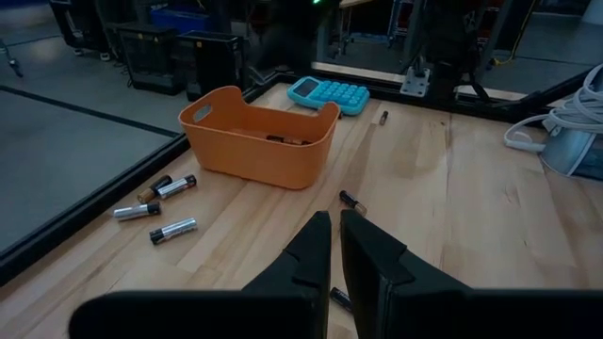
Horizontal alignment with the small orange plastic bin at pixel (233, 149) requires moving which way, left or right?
left
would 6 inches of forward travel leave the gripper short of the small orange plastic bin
yes
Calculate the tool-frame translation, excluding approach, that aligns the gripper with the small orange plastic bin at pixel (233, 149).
left 4.0 inches / down 2.0 inches
